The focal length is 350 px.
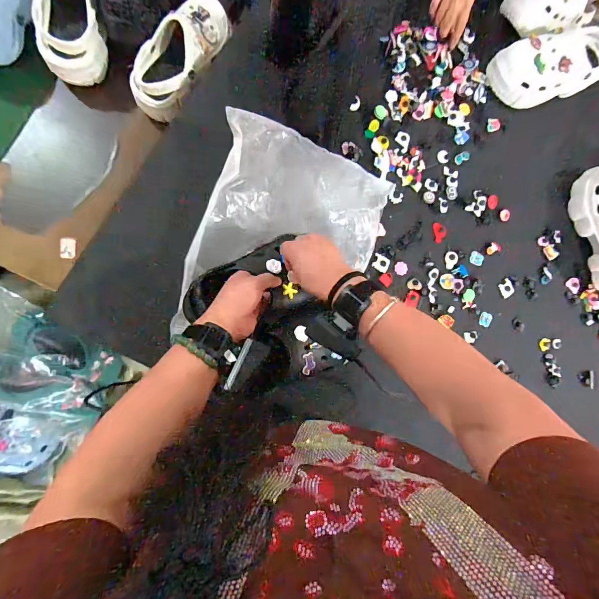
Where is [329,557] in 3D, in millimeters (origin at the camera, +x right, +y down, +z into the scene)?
(17, 149, 202)

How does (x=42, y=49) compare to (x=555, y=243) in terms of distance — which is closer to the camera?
(x=42, y=49)

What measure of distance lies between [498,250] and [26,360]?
1010mm

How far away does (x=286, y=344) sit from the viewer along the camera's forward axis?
49.8 cm

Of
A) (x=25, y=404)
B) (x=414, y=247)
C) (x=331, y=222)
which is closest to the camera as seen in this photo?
(x=331, y=222)

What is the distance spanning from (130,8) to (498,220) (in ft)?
2.52

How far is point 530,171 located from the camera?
2.228ft

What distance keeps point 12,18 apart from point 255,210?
1.721 feet

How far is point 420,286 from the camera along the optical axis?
2.093 feet

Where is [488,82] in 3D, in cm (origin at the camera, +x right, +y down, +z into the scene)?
(38.2, -43.8, 67.6)

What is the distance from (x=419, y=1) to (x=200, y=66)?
17.80 inches

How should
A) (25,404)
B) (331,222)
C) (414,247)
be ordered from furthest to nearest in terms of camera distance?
(25,404)
(414,247)
(331,222)

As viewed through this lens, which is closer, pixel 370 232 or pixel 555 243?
pixel 370 232

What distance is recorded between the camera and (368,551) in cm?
20.2

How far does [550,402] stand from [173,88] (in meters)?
0.94

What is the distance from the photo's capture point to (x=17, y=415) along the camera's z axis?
2.719 feet

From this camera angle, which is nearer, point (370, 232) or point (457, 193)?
point (370, 232)

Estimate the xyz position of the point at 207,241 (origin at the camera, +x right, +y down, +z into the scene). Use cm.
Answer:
(-14.3, -9.1, 54.9)

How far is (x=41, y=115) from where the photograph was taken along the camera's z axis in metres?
0.65

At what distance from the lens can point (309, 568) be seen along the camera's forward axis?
19.7 cm

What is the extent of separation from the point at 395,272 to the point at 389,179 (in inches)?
6.96

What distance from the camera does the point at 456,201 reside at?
0.67 meters

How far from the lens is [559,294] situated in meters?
0.69
